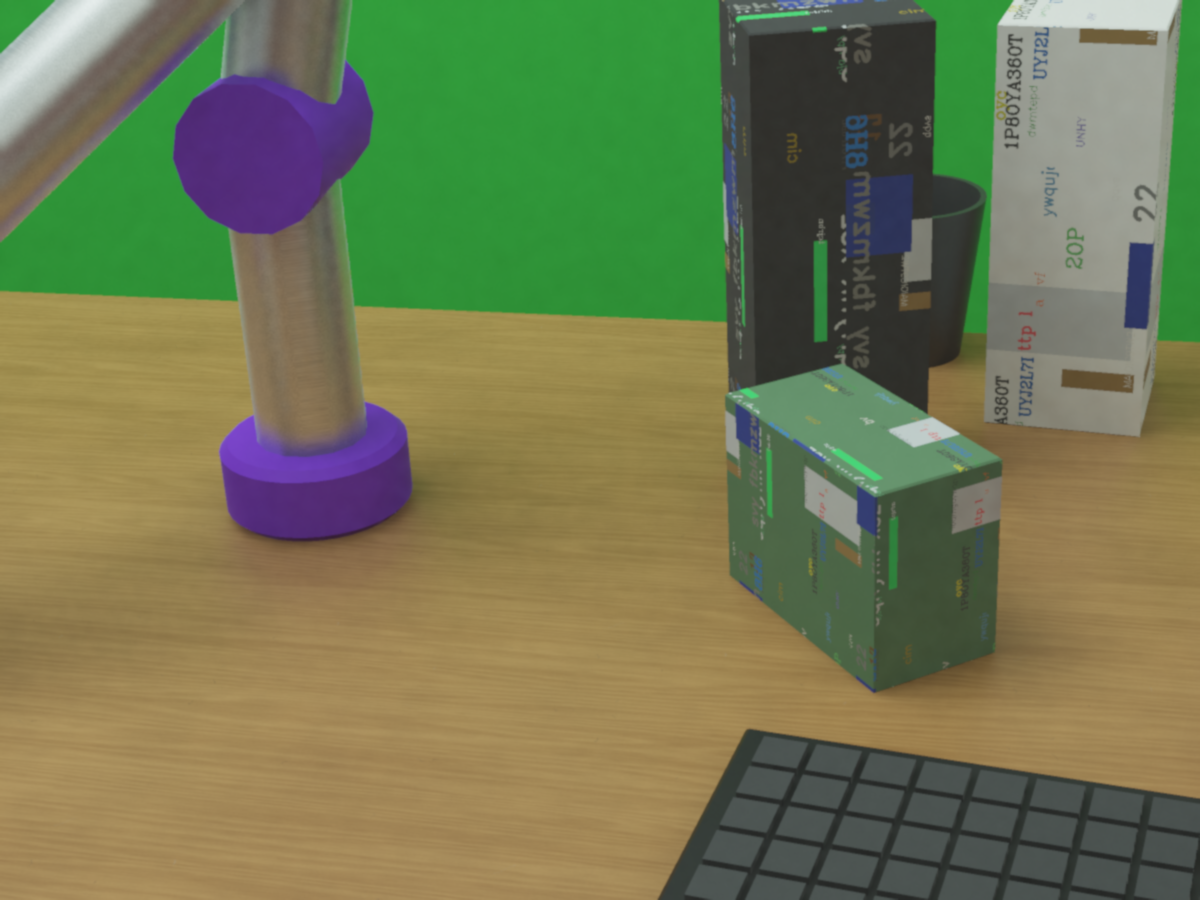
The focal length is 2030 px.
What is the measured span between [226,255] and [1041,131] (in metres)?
0.767

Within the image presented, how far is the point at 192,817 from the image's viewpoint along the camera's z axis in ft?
2.346

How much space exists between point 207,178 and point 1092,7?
15.68 inches

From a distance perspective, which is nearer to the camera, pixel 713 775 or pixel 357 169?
pixel 713 775

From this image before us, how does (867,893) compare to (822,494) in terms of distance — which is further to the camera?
(822,494)

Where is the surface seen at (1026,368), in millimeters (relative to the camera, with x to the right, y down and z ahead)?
(201, -38, 956)

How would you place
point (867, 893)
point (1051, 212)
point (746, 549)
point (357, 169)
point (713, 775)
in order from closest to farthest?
point (867, 893)
point (713, 775)
point (746, 549)
point (1051, 212)
point (357, 169)

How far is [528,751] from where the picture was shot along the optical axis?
742 millimetres

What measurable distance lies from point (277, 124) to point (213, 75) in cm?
65.9

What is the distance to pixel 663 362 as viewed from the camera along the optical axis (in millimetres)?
1061

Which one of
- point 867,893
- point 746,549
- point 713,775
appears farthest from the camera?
point 746,549

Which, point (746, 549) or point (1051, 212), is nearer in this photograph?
point (746, 549)

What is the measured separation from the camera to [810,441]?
771mm

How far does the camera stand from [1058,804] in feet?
2.192

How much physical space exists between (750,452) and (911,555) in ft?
0.295

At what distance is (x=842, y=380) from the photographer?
0.821 meters

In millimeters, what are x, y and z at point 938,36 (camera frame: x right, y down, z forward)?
(219, -268, 1315)

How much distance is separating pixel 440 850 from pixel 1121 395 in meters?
0.424

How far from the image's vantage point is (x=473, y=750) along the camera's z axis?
744mm

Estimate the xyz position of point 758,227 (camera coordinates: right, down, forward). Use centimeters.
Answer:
(6.6, -9.3, 84.4)

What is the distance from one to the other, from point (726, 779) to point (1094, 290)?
0.350 metres

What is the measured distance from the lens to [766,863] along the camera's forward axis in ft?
2.124

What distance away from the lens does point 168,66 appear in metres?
0.784
